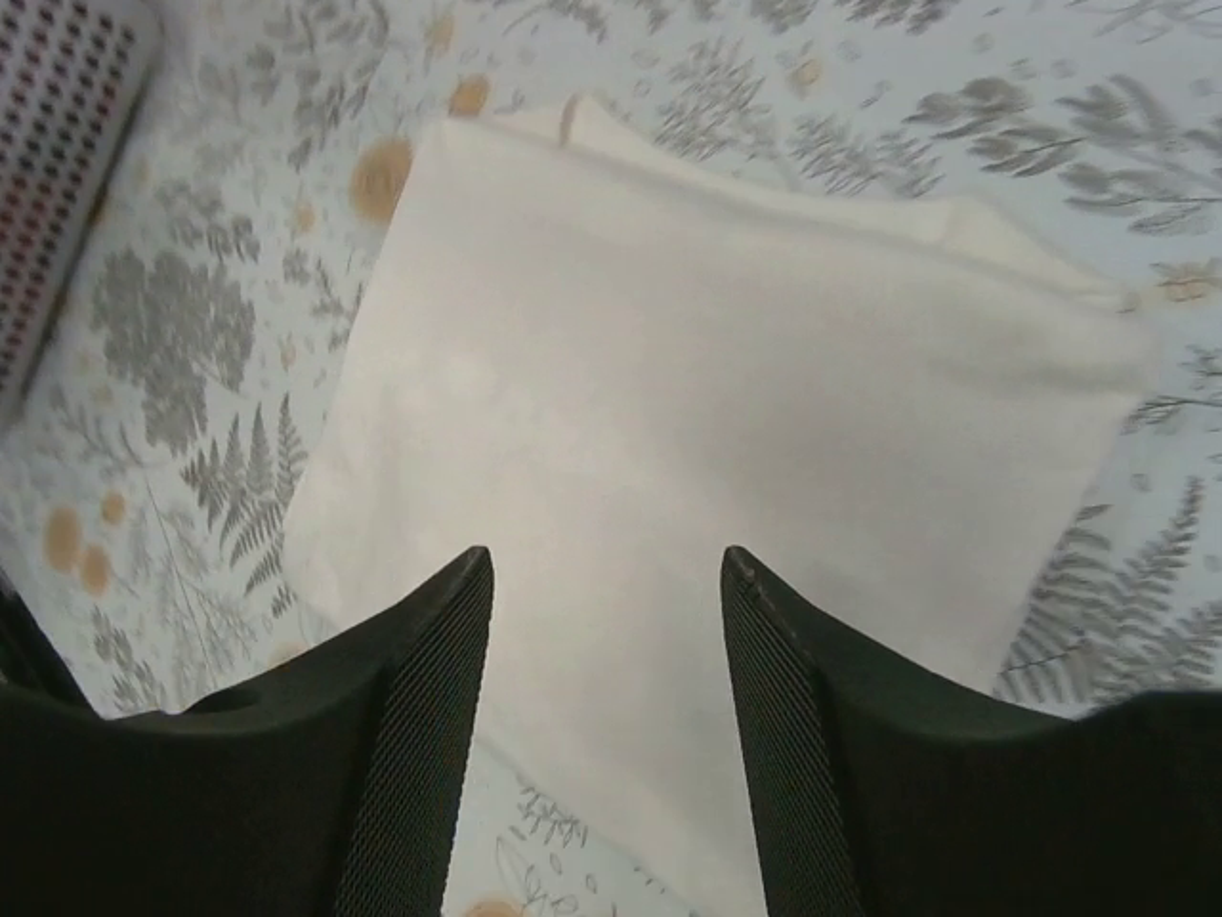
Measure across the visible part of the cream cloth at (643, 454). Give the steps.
True span ≈ 25.4 cm
Edge pixels: (363, 308), (1006, 644)
Span in pixels = √((1006 - 363)² + (644 - 308)²) = 725 px
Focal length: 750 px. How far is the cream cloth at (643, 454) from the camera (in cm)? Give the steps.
Depth = focal length × true span / span in pixels = 750 × 25.4 / 725 = 26.3 cm
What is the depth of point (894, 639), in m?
0.206
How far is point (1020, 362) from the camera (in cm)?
19.9
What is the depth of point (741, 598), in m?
0.128
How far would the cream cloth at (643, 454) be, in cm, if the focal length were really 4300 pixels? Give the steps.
Depth = focal length × true span / span in pixels = 4300 × 25.4 / 725 = 150.6 cm
